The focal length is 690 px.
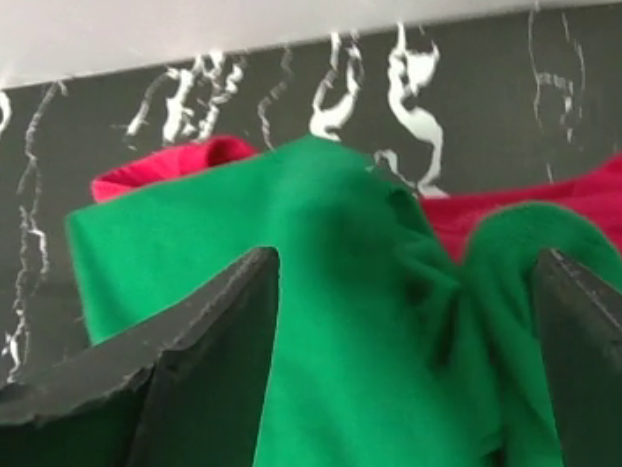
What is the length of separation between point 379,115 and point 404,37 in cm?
3.9

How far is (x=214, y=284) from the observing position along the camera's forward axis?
0.125 meters

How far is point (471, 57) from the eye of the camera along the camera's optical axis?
0.294 m

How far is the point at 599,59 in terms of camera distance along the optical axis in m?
0.268

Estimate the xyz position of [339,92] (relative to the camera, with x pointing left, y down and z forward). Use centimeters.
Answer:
(-1.3, -6.6, 32.1)

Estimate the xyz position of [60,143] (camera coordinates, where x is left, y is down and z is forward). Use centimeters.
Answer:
(13.5, -5.0, 39.4)

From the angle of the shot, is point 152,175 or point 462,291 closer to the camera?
point 462,291

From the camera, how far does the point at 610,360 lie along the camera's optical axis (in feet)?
0.299

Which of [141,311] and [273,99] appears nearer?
[141,311]

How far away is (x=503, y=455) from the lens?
0.178 meters

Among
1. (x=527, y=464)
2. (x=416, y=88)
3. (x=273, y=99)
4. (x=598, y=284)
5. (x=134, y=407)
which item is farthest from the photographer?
(x=273, y=99)

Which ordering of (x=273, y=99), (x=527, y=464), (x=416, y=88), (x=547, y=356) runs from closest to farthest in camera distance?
(x=547, y=356) < (x=527, y=464) < (x=416, y=88) < (x=273, y=99)

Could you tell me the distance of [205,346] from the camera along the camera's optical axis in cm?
10.3

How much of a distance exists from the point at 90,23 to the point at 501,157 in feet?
0.662

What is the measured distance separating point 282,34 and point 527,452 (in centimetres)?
22.9

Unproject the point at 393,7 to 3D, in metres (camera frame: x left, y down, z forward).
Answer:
(-0.036, -0.100, 0.298)

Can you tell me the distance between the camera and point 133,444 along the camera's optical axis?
0.258 ft

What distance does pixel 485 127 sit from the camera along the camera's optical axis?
0.938 feet

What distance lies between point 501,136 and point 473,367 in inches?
5.24

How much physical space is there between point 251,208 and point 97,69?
0.183m

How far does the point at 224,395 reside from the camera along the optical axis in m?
0.113

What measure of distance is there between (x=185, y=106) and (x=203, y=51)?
29 millimetres

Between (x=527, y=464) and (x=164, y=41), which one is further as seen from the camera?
(x=164, y=41)
